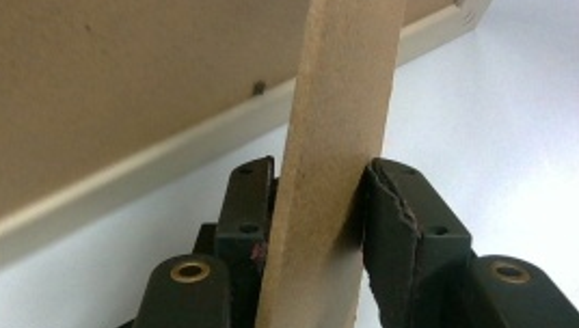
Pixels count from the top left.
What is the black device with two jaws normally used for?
It is used for gripping and holding objects.

What's the camera depth reading for the surface at (398, 223)? (Unit: cm) Number only.
8.3

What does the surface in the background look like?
A plain white surface

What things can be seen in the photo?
A black two-fingered gripper, a flat brown strip of board, and a larger brown panel with a pale cream border are in view.

What distance is the easel stand @ (340, 141) from the camera at? (Unit: cm) Number only.
8.9

